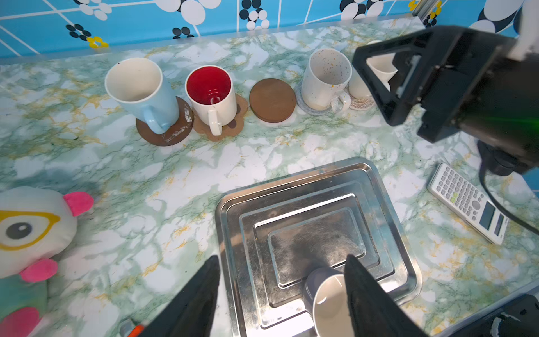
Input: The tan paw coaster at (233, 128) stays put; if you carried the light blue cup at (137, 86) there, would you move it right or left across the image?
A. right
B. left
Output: A. right
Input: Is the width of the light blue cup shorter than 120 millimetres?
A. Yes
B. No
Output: A. Yes
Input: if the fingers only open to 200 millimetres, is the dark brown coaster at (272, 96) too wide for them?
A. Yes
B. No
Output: B. No
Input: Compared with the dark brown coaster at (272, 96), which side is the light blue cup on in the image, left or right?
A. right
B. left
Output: B. left
